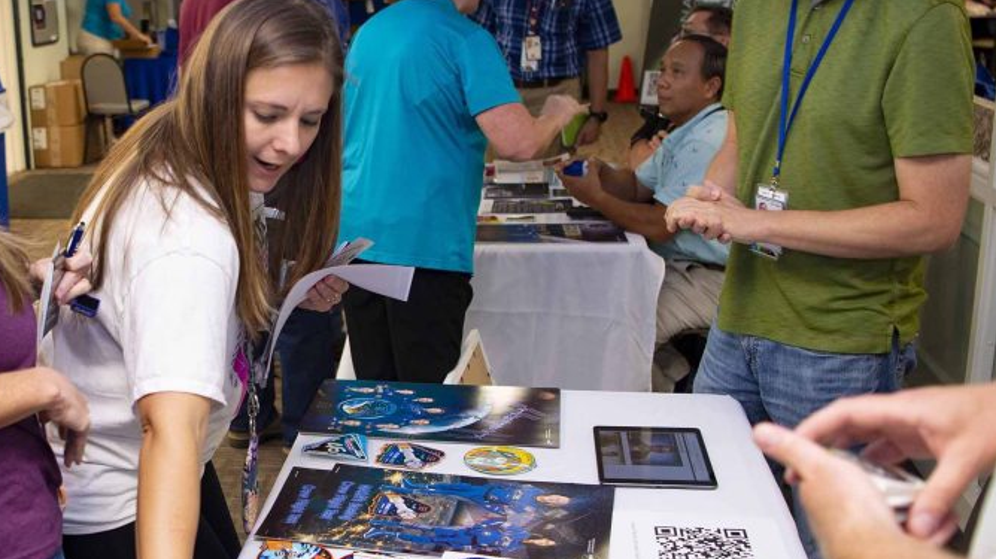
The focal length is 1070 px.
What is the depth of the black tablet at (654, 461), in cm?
156.2
